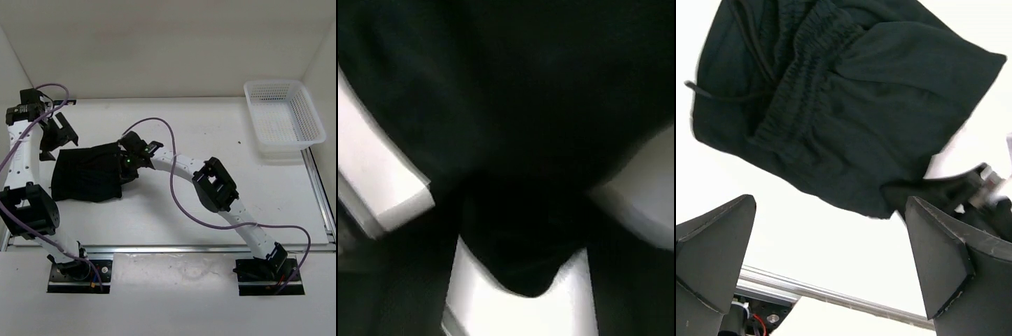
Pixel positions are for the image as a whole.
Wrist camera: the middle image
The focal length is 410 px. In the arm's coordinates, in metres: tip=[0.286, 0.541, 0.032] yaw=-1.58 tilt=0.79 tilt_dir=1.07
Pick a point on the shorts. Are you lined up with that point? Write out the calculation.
Shorts: pixel (520, 7)
Where the gripper would land if lowered straight down: (522, 174)
Error right in the picture ~ -0.002 m
Error up in the picture ~ 0.060 m
Picture right, in the arm's axes = (cos(yaw), sin(yaw)) = (cos(-1.58), sin(-1.58)) = (-0.009, -1.000)
Picture up, in the arm's axes = (-sin(yaw), cos(yaw)) = (1.000, -0.009)
Move = error right * picture right + error up * picture up = -0.002 * (-0.009, -1.000) + 0.060 * (1.000, -0.009) = (0.060, 0.001) m
Target = tip + move = (0.286, 0.541) + (0.060, 0.001) = (0.346, 0.542) m
Distance to move = sqrt(0.060**2 + 0.001**2) = 0.060 m
Lined up (within 0.02 m)? 0.060 >= 0.02, so no
